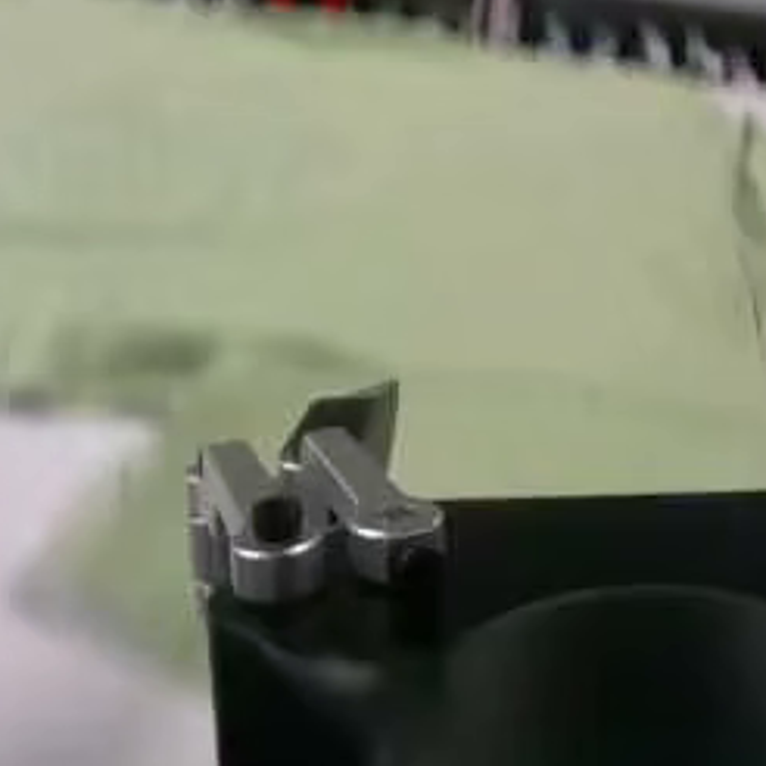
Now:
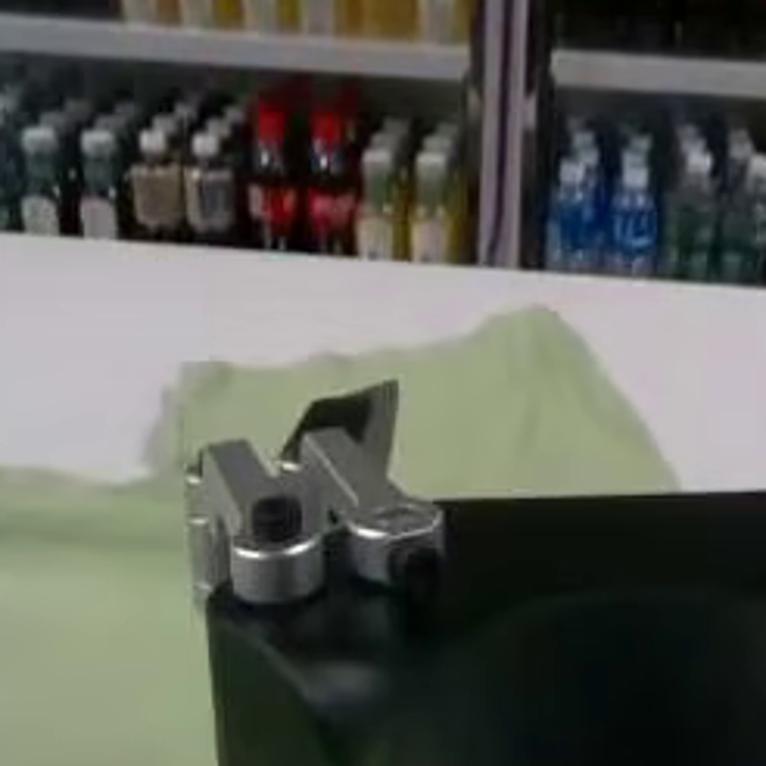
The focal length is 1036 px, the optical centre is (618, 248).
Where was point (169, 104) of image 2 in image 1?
out of view
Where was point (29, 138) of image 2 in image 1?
out of view
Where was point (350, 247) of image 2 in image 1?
hidden
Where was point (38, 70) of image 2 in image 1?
out of view
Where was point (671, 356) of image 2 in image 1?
[634, 107]
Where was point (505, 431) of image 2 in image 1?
[524, 126]
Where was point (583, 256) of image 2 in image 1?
hidden
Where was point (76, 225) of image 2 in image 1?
hidden
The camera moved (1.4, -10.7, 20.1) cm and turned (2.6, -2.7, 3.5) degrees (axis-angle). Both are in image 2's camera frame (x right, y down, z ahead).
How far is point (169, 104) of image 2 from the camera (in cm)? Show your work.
Same point in image 1: out of view, so can't triangulate
Depth by eye ≈ 149.8 cm
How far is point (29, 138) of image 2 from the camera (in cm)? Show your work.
Same point in image 1: out of view, so can't triangulate
Depth by eye ≈ 132.1 cm
